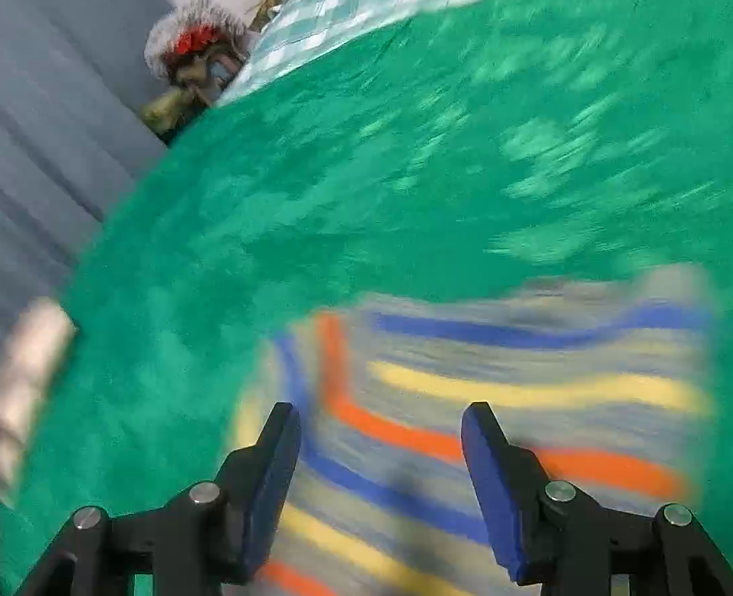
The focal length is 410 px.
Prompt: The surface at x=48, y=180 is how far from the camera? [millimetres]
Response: About 1355 millimetres

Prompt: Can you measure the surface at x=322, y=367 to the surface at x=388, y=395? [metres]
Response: About 0.051 metres

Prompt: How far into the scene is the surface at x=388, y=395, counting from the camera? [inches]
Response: About 7.5 inches

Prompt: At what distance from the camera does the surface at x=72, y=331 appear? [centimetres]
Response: About 57.9 centimetres

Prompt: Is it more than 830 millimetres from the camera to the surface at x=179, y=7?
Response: Yes

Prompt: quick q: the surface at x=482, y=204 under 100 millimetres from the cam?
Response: No

